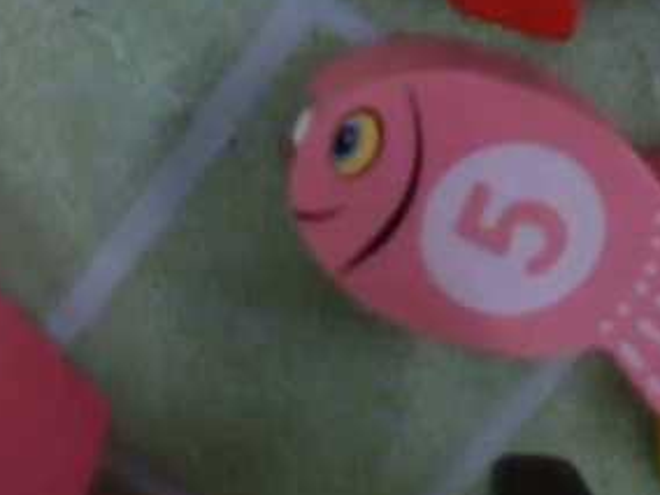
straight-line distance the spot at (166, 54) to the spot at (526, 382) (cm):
5
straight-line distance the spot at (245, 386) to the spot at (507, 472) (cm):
3
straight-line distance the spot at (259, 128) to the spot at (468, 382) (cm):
3
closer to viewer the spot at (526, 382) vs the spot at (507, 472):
spot at (507, 472)
